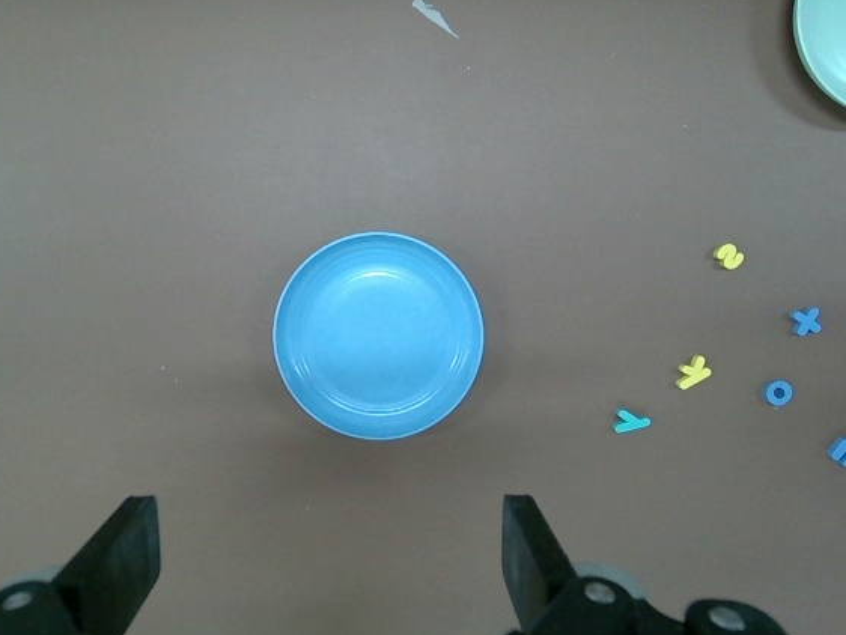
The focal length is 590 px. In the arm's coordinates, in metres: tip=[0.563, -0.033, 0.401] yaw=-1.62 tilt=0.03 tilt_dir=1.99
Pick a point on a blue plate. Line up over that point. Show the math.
Blue plate: at (380, 330)
Going straight down, the gripper lands at: (370, 309)
Offset right in the picture: about 0.009 m
Offset up in the picture: about -0.020 m
Picture right, in the arm's axes = (cos(yaw), sin(yaw)) = (cos(-1.62), sin(-1.62)) = (-0.049, -0.999)
Picture up, in the arm's axes = (-sin(yaw), cos(yaw)) = (0.999, -0.049)
Move = offset right * picture right + offset up * picture up = 0.009 * (-0.049, -0.999) + (-0.020) * (0.999, -0.049) = (-0.020, -0.008) m
Target = tip + move = (0.563, -0.033) + (-0.020, -0.008) = (0.543, -0.041) m
Distance to move = sqrt((-0.020)^2 + (-0.008)^2) = 0.022 m
Lined up before the move (within 0.02 m)? 0.022 >= 0.02, so no
